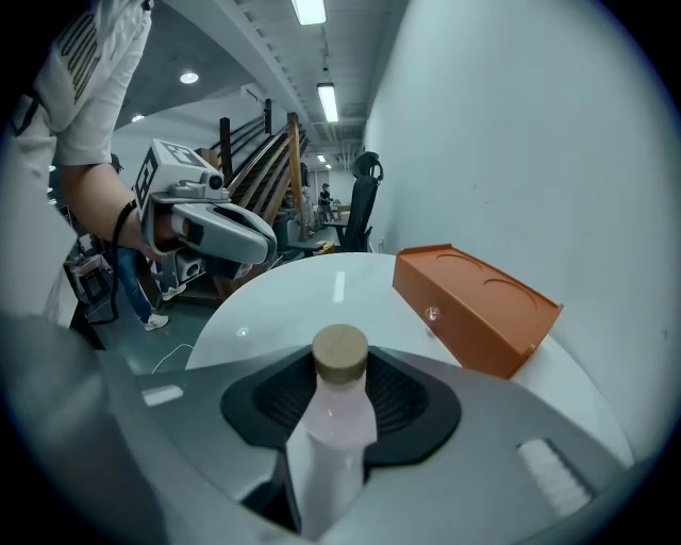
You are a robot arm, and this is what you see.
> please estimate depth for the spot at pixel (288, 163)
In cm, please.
Close to 227.0 cm.
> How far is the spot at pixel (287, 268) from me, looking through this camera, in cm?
I'd estimate 43.2 cm.
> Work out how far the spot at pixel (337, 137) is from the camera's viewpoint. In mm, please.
That's 3184 mm.
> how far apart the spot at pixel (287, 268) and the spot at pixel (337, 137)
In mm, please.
Around 4190 mm.
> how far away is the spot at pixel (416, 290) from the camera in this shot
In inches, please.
Somewhere near 10.1 in.
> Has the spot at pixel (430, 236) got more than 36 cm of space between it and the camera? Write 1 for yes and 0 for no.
1
